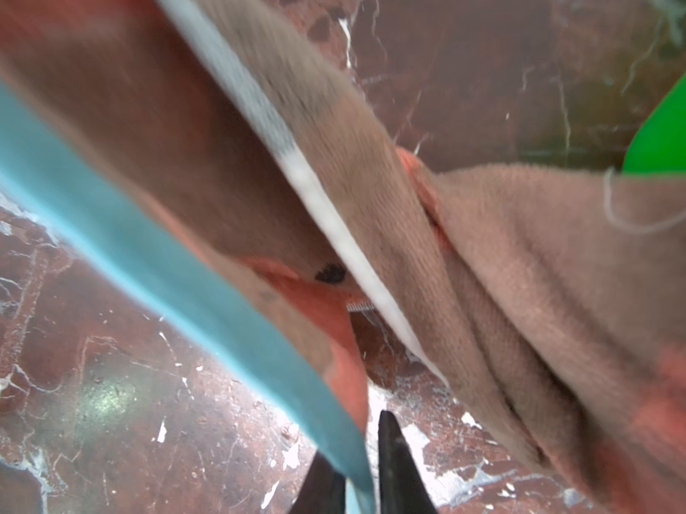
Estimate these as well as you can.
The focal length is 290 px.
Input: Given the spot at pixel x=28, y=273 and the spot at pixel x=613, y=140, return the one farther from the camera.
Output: the spot at pixel x=28, y=273
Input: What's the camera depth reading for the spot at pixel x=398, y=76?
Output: ~6.1 inches
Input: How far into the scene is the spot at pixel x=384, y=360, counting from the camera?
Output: ~5.8 inches
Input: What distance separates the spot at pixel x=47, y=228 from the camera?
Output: ~8.4 inches
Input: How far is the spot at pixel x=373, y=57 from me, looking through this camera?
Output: ~6.2 inches
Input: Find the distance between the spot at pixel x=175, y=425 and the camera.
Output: ~7.0 inches
